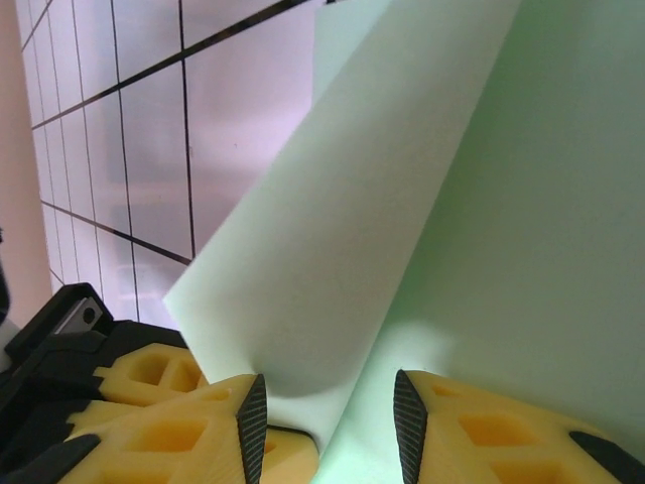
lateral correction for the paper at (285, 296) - Left
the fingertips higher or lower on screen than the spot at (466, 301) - Lower
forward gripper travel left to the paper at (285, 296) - 1 in
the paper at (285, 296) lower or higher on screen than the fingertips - Higher
